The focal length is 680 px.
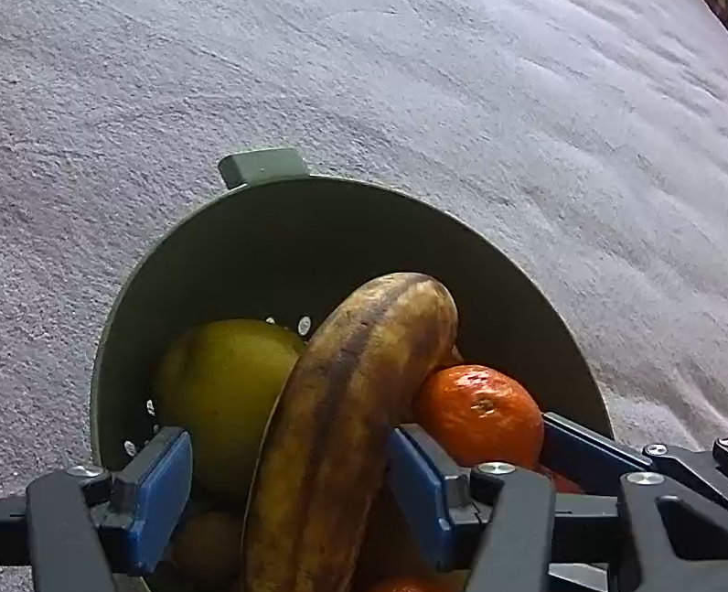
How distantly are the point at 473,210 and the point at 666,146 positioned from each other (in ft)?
1.152

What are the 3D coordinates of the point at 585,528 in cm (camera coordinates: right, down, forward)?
(3.4, 3.5, 9.6)

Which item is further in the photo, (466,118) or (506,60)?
(506,60)

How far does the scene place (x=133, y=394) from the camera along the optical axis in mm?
207

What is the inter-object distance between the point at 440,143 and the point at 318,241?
0.701 ft

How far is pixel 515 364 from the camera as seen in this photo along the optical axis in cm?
28.9

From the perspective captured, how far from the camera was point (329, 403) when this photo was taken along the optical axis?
0.191 m

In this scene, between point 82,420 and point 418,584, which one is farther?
point 82,420

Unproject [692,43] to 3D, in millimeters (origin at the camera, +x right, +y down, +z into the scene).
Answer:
(570, -421, 1014)

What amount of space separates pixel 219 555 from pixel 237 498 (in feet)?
0.071

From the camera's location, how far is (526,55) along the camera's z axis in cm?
61.0

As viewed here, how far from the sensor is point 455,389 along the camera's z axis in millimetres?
222

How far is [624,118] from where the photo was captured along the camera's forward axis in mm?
638

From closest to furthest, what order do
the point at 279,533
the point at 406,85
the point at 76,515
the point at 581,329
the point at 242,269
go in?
the point at 76,515 < the point at 279,533 < the point at 242,269 < the point at 581,329 < the point at 406,85

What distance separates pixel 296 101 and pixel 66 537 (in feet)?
1.183

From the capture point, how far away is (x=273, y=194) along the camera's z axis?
23.9 cm

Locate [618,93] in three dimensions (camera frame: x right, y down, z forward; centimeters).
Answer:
(27.5, -21.1, 67.1)

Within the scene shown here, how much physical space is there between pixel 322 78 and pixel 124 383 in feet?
0.971

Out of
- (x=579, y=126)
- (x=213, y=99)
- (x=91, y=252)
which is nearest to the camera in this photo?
(x=91, y=252)

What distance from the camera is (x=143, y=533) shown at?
0.097m

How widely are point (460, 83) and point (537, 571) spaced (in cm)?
48.2

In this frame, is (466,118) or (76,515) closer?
(76,515)

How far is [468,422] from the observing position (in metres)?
0.215
